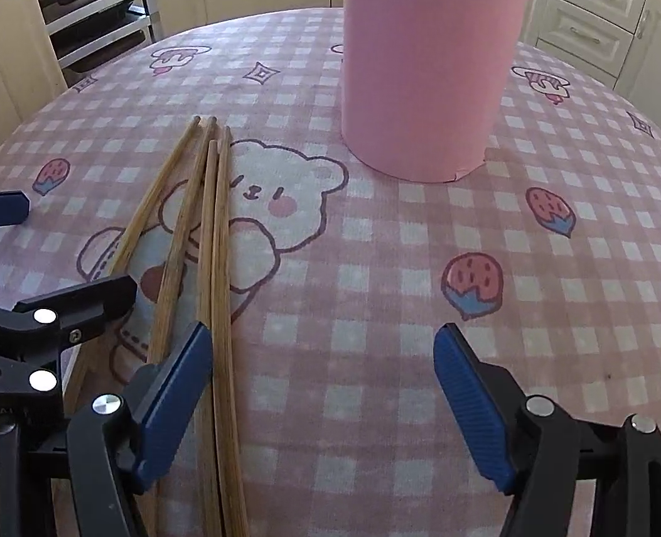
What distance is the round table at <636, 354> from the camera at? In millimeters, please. The round table at <636, 354> sits about 122 millimeters away.
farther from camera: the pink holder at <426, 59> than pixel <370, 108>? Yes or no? No.
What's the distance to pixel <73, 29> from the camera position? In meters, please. It's 0.568 meters away.
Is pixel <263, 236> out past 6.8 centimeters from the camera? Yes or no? Yes.
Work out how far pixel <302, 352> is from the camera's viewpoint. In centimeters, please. It's about 12.8 centimeters away.
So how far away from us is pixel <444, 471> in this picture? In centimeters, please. 10.5 centimeters from the camera.
